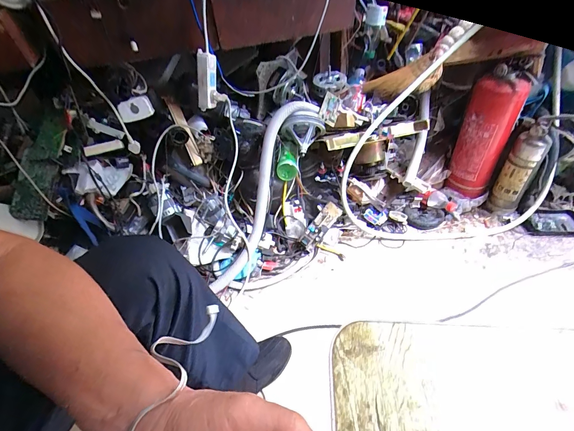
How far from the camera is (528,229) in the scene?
1026 mm

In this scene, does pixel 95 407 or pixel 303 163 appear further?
pixel 303 163

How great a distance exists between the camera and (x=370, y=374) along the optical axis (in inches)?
11.25

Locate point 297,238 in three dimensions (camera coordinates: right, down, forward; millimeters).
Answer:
(34, 77, 1016)

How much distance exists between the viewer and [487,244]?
100.6 centimetres

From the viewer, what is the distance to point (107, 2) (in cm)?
71.7

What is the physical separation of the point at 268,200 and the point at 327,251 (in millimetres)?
261

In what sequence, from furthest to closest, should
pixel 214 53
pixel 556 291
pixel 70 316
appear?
pixel 556 291 → pixel 214 53 → pixel 70 316

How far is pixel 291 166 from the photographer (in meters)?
1.00

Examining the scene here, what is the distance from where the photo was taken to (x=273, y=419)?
186 millimetres

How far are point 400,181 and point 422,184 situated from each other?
0.270 ft

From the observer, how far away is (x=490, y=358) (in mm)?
290

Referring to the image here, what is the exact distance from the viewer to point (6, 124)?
80.6 cm

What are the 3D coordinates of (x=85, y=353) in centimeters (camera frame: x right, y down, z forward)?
(-15.3, 10.4, 23.3)

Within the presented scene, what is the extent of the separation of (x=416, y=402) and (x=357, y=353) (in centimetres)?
6.1

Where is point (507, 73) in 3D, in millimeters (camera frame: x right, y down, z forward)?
(653, -420, 911)

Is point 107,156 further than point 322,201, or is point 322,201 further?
point 322,201

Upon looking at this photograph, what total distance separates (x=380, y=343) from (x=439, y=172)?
0.96 meters

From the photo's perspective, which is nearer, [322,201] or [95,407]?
[95,407]

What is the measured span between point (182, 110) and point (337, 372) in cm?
94.4

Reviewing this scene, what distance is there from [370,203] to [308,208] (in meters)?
0.22

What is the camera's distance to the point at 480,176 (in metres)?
1.07

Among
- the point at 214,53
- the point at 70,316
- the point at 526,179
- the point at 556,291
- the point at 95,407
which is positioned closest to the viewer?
the point at 95,407
